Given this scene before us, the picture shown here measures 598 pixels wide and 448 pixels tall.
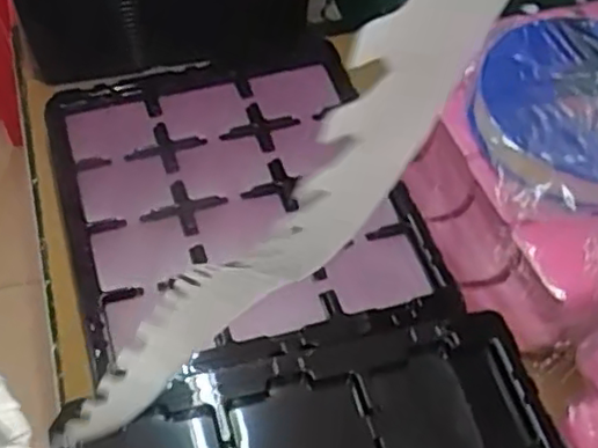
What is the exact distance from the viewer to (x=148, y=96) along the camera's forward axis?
81.7cm

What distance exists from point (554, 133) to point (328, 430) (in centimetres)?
33.0

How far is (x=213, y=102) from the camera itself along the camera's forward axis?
0.815m

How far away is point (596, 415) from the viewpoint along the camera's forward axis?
57.1cm

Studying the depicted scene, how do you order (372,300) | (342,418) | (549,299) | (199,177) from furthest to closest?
(199,177), (372,300), (549,299), (342,418)

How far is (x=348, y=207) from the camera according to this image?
0.566 ft

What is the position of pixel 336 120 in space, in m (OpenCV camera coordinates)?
(0.006, -0.018, 0.130)

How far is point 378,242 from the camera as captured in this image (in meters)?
0.728

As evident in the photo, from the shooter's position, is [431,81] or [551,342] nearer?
[431,81]

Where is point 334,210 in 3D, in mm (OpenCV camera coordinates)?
(8, -3, 171)

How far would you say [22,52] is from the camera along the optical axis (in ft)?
2.920

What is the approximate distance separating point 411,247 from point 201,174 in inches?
8.86

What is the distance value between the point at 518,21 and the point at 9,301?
1.256 metres

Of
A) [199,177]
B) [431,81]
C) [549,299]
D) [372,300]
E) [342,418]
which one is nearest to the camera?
[431,81]

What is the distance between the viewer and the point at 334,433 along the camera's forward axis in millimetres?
551

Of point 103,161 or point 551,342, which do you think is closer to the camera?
point 551,342

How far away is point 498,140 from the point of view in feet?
2.193

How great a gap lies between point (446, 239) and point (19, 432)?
46.9 centimetres

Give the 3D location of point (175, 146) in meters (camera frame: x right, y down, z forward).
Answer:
(-0.131, -0.081, 0.773)

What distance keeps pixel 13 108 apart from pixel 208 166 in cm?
101.9

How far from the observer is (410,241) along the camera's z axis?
727 millimetres

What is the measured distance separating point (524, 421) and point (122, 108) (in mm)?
514
